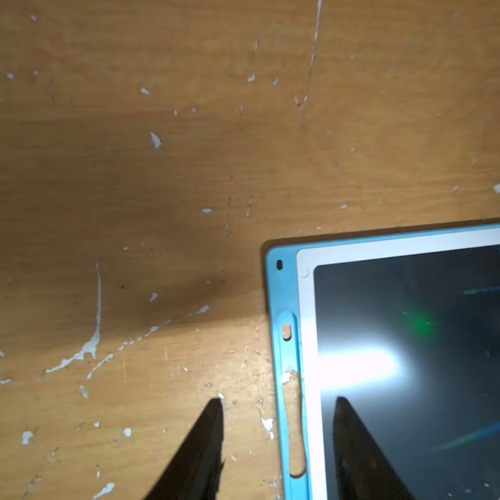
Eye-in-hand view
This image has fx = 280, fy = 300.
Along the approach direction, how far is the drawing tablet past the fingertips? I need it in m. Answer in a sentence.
Along where the gripper points, the separation between its tips and the drawing tablet is 0.065 metres.
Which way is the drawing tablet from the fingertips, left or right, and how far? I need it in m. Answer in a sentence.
The left-right offset of the drawing tablet with respect to the end effector is 0.127 metres to the right.
